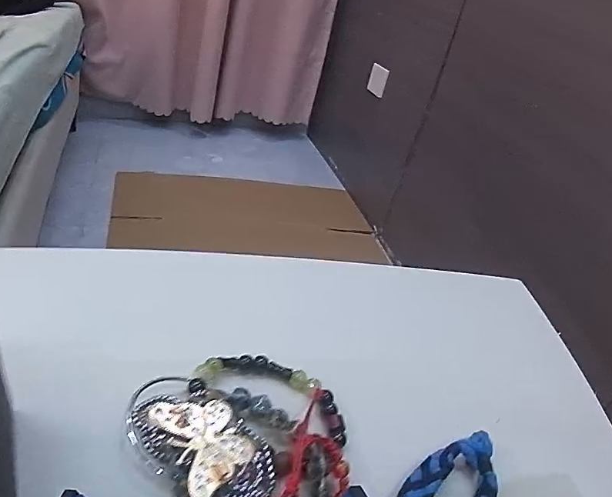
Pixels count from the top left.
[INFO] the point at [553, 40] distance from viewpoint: 0.722 metres
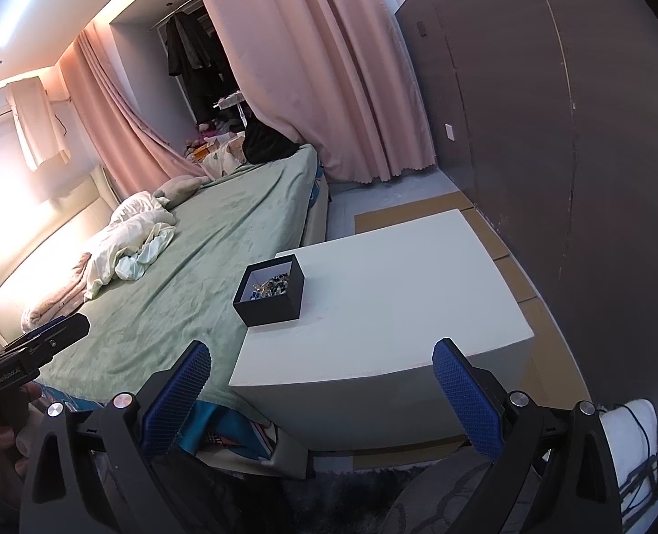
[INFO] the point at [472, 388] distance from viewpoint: 0.078 metres
